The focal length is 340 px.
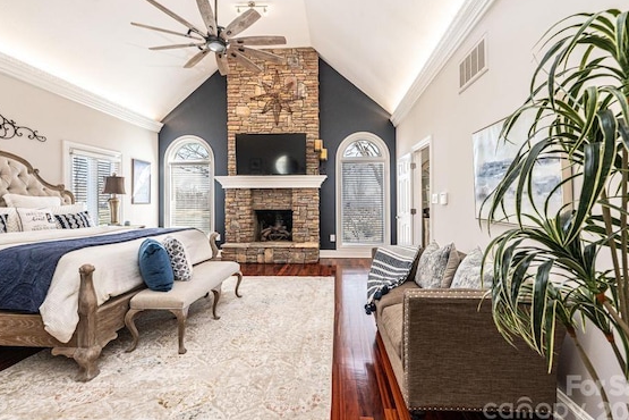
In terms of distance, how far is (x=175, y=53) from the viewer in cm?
566

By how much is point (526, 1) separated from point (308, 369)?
9.09 ft

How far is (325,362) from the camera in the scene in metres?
2.52

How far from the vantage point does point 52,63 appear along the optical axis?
450 cm

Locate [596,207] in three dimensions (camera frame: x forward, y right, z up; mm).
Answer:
(1560, 1299, 14)

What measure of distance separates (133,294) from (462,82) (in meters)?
3.35

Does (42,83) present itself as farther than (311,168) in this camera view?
No

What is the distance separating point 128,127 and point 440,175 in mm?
5504

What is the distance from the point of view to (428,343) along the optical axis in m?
1.65

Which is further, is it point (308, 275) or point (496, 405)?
point (308, 275)

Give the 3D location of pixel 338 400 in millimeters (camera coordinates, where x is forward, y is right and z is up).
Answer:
(2082, 143, -1127)

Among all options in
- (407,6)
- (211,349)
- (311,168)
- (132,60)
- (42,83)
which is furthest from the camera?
(311,168)

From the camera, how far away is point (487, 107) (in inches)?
101

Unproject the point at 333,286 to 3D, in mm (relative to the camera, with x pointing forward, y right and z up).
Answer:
(4655, 262, -1022)

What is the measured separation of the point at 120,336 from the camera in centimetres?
305

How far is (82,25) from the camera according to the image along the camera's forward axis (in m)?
4.24

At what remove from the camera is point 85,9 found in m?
4.08

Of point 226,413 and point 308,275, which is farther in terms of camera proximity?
point 308,275

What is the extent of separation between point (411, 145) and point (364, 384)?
3.97 m

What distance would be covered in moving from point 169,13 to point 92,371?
294 centimetres

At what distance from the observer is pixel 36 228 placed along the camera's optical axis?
3589 millimetres

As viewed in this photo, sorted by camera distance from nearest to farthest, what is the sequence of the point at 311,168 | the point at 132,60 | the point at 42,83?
the point at 42,83 < the point at 132,60 < the point at 311,168

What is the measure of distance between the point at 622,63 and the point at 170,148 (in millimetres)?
7512
